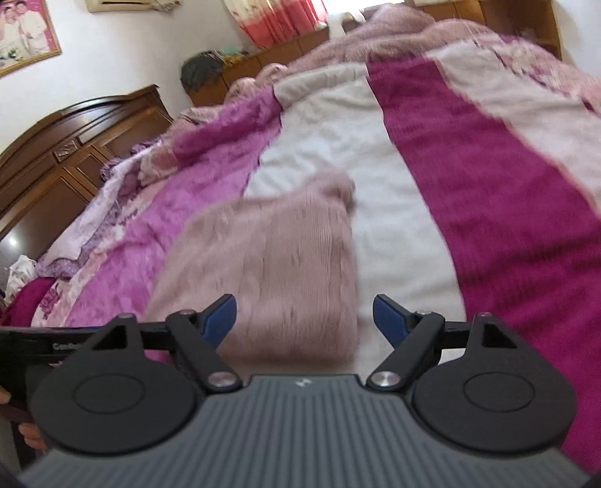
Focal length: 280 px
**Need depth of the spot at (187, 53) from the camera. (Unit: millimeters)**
In this image, the depth of the spot at (187, 53) is roughly 2364 mm.

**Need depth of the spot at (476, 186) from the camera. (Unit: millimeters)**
In this image, the depth of the spot at (476, 186) is roughly 270 mm.

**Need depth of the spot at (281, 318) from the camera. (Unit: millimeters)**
In this image, the depth of the spot at (281, 318) is roughly 184 mm.

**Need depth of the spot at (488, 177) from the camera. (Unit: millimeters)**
In this image, the depth of the spot at (488, 177) is roughly 271 mm.

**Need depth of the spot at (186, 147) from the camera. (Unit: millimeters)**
In this image, the depth of the spot at (186, 147) is roughly 837 mm.

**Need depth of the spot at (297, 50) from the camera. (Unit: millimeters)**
In this image, the depth of the spot at (297, 50) is roughly 2039 mm.

